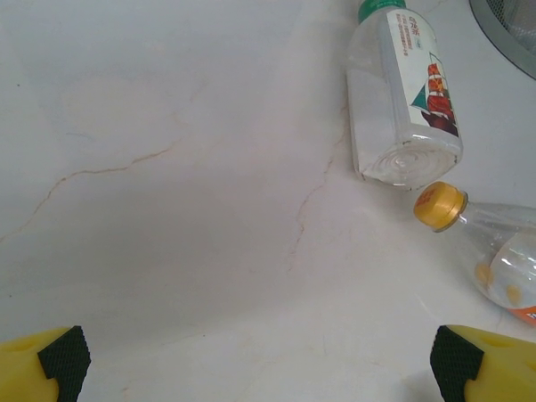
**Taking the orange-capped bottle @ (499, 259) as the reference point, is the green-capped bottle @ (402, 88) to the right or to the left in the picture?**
left

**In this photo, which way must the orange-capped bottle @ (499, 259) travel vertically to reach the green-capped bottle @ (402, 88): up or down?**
up

